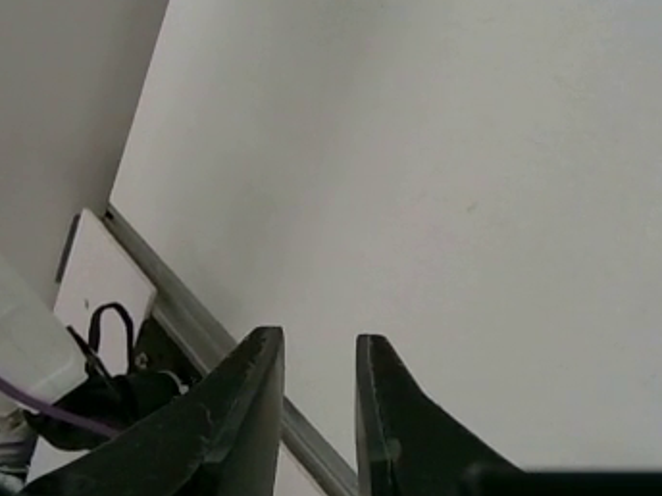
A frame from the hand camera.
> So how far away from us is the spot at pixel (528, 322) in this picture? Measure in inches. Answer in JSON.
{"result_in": 17.0}
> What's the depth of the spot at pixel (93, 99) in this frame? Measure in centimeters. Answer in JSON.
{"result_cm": 82.3}
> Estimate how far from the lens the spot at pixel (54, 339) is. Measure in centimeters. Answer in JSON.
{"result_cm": 55.1}
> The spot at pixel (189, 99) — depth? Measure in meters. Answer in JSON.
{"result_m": 0.732}
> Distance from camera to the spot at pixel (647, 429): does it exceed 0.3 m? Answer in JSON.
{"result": true}
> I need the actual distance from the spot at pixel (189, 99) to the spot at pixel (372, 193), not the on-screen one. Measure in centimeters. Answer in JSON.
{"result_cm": 27.7}
